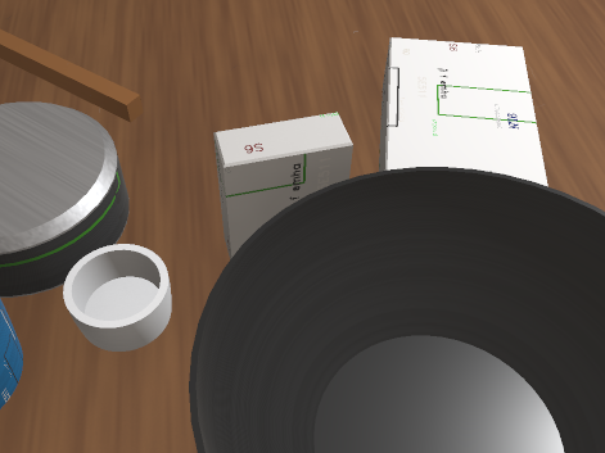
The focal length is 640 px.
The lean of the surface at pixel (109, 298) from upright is 90°.
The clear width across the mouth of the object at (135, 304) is 3.2 cm.
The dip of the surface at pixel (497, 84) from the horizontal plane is 0°.
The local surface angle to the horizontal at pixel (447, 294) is 46°.
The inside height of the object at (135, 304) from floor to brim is 1.6 cm.
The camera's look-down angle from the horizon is 49°.
